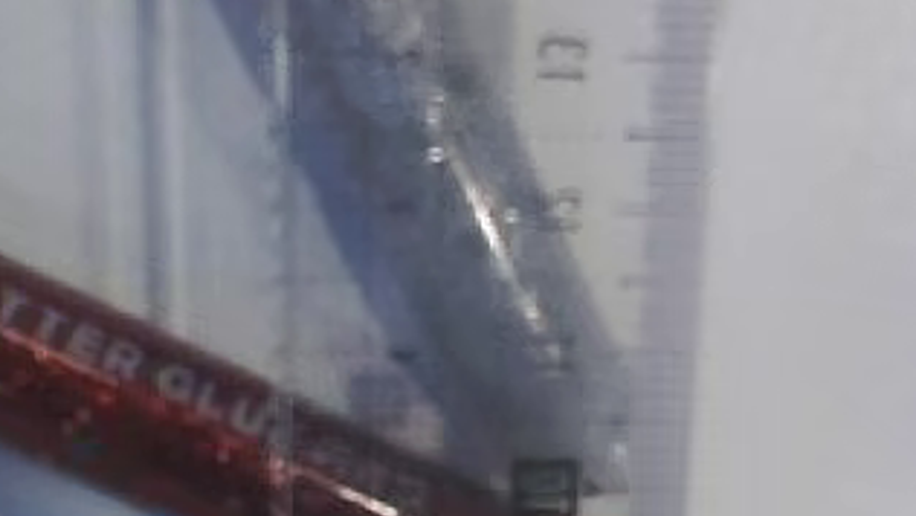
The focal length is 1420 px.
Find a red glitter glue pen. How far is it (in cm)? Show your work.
Position in the image: (68, 375)
Opposite edges: (14, 451), (87, 296)
Size in the image = √((87 - 14)² + (451 - 296)²) = 171 px
Actual size ≈ 1.3 cm
Distance = focal length × actual size / size in the image = 1420 × 1.3 / 171 = 10.8 cm
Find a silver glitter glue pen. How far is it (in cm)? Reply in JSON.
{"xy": [389, 71], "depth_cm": 10.3}
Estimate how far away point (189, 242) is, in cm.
11.9
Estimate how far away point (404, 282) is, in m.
0.11
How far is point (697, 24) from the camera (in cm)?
11.4
